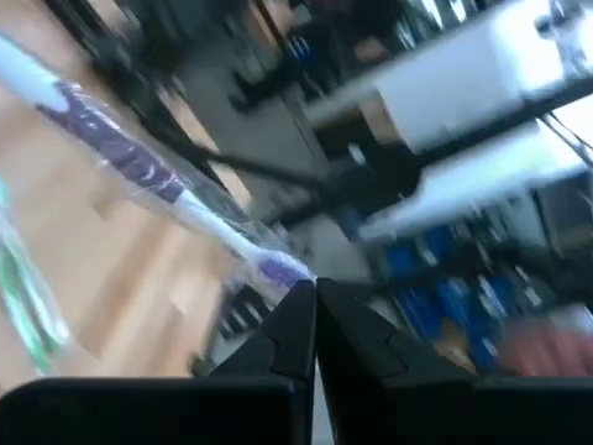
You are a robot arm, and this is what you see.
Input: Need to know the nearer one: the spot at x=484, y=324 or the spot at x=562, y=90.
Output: spot at x=562, y=90
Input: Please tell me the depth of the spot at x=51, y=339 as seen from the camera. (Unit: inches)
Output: 15.0
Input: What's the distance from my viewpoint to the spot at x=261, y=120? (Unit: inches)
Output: 146.0
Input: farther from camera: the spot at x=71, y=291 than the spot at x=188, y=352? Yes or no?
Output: no
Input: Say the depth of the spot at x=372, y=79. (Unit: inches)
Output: 177.1
